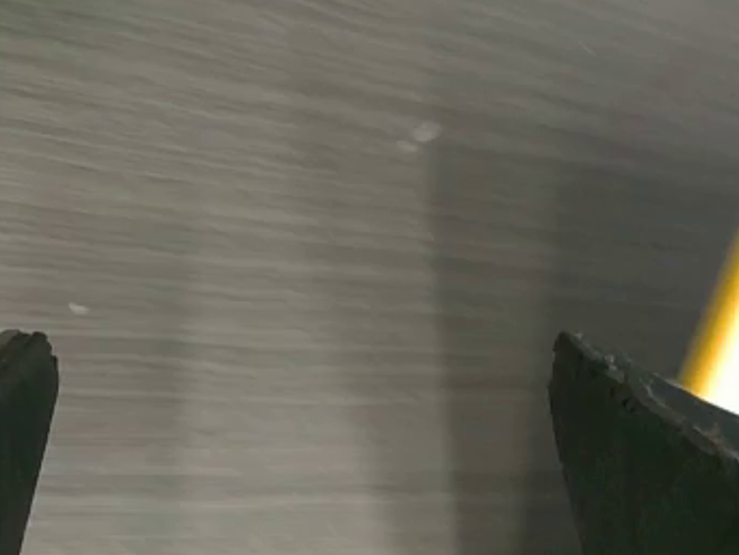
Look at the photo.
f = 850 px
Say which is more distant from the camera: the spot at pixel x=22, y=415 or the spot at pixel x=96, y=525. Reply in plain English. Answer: Depth comparison of the spot at pixel x=22, y=415 and the spot at pixel x=96, y=525: the farther is the spot at pixel x=96, y=525.
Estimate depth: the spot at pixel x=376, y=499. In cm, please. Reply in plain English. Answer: Relative to the camera, the spot at pixel x=376, y=499 sits at a depth of 32.3 centimeters.
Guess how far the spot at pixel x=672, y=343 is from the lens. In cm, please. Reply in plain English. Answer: The spot at pixel x=672, y=343 appears at a camera distance of 41.0 centimeters.
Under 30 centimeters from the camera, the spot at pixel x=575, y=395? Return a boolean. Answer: true
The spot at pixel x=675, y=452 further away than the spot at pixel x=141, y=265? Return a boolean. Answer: false
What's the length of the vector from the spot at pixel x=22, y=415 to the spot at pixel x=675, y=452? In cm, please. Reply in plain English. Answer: The spot at pixel x=22, y=415 and the spot at pixel x=675, y=452 sit about 9.4 centimeters from each other.
